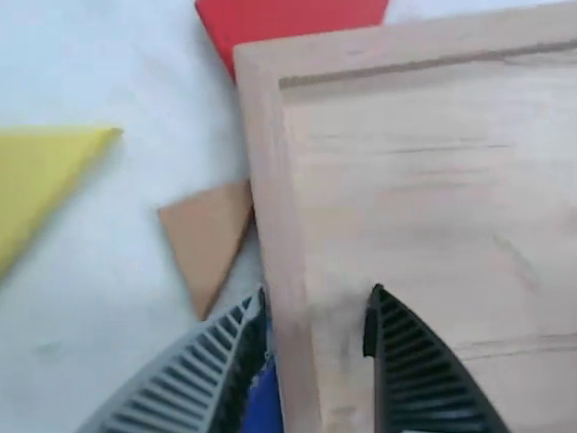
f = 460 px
<question>From this vantage point, how far off is the surface at (516, 22)?
A) 120mm B) 77mm</question>
<answer>A)</answer>
<question>From this vantage point, how far off is the surface at (420, 341)?
A) 108mm B) 75mm C) 154mm</question>
<answer>A)</answer>
<question>From this vantage point, how far off is the surface at (337, 170)?
A) 217mm B) 136mm</question>
<answer>B)</answer>
<question>From this vantage point, how far off is the wooden tray at (258, 172)?
A) 125mm B) 67mm</question>
<answer>A)</answer>
<question>From this vantage point, how far off is the surface at (399, 94)?
A) 206mm B) 321mm C) 500mm D) 132mm</question>
<answer>D)</answer>
<question>From this vantage point, how far off is the surface at (89, 280)?
A) 596mm B) 278mm C) 130mm D) 61mm</question>
<answer>C)</answer>
<question>Estimate, in the real 3D scene, the distance from the surface at (399, 94) to the wooden tray at (258, 172).
A) 46mm B) 24mm</question>
<answer>A)</answer>
<question>Camera-to-surface at (246, 200) range?
A) 124mm B) 252mm C) 510mm D) 1033mm</question>
<answer>A)</answer>
